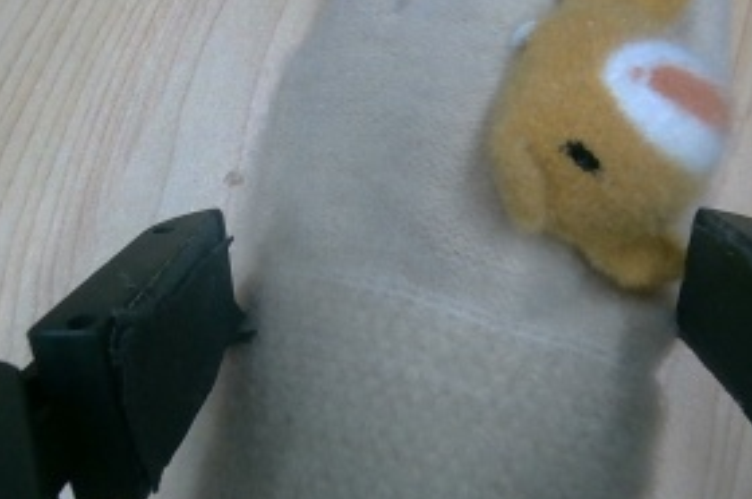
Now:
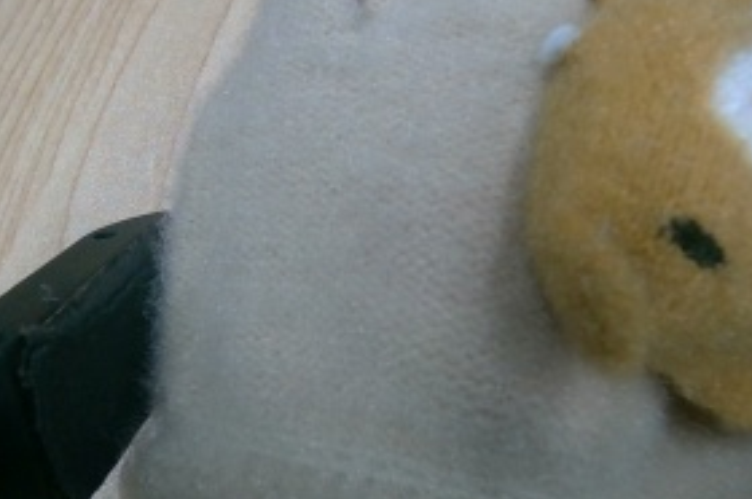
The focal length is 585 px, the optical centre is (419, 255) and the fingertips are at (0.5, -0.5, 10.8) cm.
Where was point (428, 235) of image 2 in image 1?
[432, 148]
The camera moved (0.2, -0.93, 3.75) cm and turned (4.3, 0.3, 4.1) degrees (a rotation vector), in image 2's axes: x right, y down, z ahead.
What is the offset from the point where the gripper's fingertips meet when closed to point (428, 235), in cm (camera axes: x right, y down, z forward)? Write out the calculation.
Same point in image 1: (432, 148)
Lens distortion: small
With the camera's turn undone = (432, 148) rotated by (-4.3, -0.3, -4.1) degrees = (423, 192)
Parallax in y = 192 - 235 = -43 px
Pixels from centre = 192 - 255 = -63 px
Depth = (focal length * move down - pixels from centre * move ahead) / parallax = (585 * (-0.93) - (-63) * 3.75) / (-43) = (-544.05 - (-236.25)) / (-43) = -307.8 / (-43) = 7.2 cm
Right of the camera = (x - centre x) * depth / focal length = (428 - 419) * 7.2 / 585 = 0.1 cm
Down from the camera = (y - centre y) * depth / focal length = (235 - 255) * 7.2 / 585 = -0.2 cm
From the fingertips = (right, down, depth) - fingertips = (0.1, -0.2, 7.2) - (0.5, -0.5, 10.8) = (-0.4, 0.3, -3.6) cm
Between the fingers? maybe
